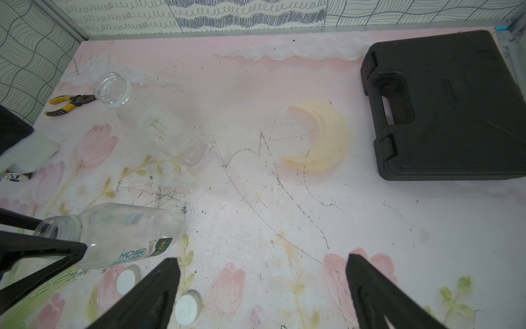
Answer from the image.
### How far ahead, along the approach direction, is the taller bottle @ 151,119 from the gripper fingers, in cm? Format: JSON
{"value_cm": 19.4}

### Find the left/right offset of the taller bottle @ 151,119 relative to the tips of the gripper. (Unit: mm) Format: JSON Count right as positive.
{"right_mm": -157}

